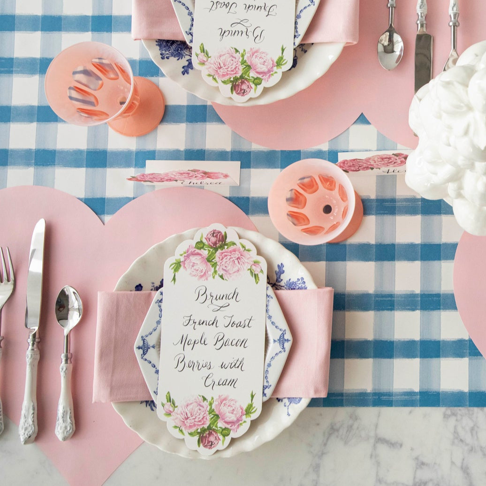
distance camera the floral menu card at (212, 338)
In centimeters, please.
It's 98.0 centimetres away.
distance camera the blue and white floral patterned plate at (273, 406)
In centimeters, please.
It's 98.3 centimetres away.
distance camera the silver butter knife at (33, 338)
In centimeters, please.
It's 100.2 centimetres away.
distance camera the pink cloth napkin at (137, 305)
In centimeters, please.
It's 98.6 centimetres away.
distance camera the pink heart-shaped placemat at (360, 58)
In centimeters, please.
It's 102.9 centimetres away.
